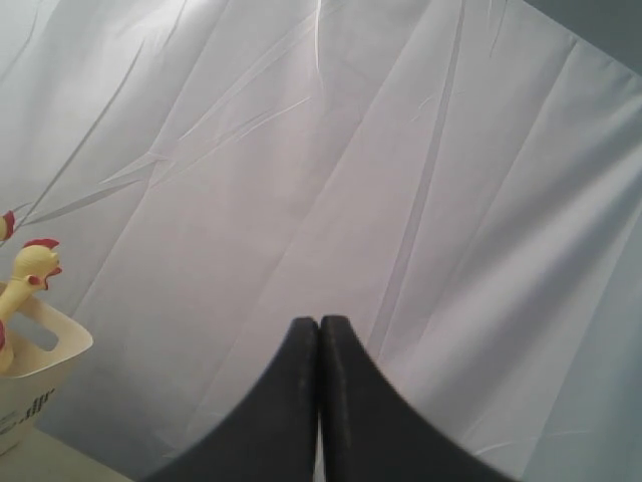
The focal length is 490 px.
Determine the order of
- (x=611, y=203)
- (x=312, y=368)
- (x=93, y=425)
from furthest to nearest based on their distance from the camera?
(x=611, y=203), (x=93, y=425), (x=312, y=368)

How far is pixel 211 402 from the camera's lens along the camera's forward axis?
79.5 centimetres

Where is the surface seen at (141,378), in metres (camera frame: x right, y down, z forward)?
(-0.282, 0.251, 0.790)

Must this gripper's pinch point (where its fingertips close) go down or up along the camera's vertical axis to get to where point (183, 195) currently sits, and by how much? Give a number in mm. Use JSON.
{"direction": "up", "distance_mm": 72}

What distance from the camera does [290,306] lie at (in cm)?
80.6

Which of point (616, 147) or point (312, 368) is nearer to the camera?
point (312, 368)

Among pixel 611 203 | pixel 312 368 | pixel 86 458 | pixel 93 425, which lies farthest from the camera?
pixel 611 203

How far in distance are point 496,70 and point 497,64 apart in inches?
0.42

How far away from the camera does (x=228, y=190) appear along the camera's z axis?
0.808m

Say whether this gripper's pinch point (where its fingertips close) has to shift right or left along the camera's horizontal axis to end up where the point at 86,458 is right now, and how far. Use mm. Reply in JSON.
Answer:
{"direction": "left", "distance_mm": 308}

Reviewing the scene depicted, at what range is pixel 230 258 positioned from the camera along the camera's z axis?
0.802 meters

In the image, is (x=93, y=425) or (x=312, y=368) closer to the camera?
(x=312, y=368)

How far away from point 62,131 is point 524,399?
2.846ft

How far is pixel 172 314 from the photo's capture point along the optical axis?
0.793 m

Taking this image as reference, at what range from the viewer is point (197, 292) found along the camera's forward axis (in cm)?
79.6

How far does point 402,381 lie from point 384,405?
0.786 meters

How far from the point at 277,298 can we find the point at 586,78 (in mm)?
648

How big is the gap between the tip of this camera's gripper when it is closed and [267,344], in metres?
0.707

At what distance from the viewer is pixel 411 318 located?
2.699ft

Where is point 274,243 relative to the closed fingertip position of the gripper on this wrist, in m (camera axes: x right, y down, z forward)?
(-0.074, 0.007, 0.689)

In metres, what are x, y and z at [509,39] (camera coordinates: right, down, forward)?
(0.327, -0.311, 0.859)

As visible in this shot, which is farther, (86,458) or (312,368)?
(86,458)

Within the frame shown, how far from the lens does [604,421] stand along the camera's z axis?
0.822m

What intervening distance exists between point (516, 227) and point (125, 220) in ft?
2.110

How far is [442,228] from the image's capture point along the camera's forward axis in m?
0.833

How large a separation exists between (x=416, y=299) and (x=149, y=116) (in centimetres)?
53.2

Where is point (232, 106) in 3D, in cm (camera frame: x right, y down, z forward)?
(-14.5, -18.8, 82.1)
